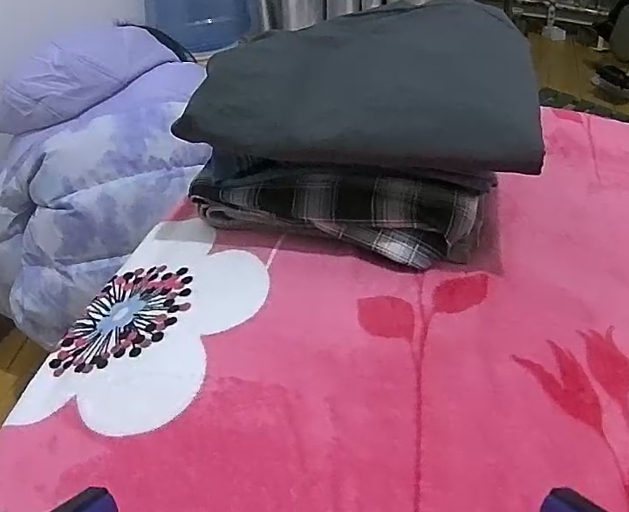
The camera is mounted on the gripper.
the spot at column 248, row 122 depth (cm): 51.8
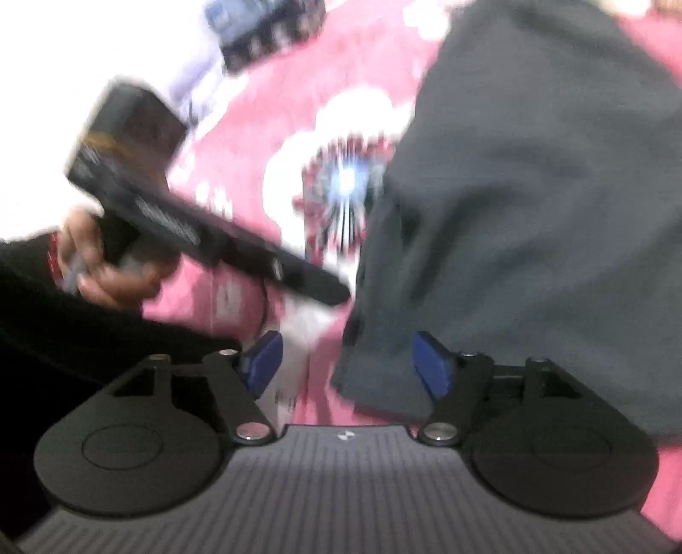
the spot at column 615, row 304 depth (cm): 11.5
